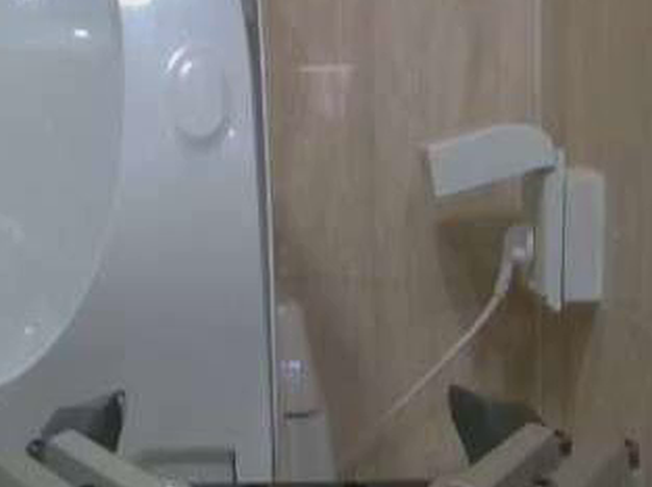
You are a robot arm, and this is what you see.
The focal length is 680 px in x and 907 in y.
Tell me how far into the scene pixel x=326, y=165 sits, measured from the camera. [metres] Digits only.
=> 0.76
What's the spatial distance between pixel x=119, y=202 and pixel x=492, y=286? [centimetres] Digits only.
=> 49
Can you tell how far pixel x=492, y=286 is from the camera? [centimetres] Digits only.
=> 77
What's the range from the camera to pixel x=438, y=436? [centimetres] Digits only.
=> 78
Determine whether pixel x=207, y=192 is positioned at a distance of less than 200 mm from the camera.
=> no
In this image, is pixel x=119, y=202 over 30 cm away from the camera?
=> yes
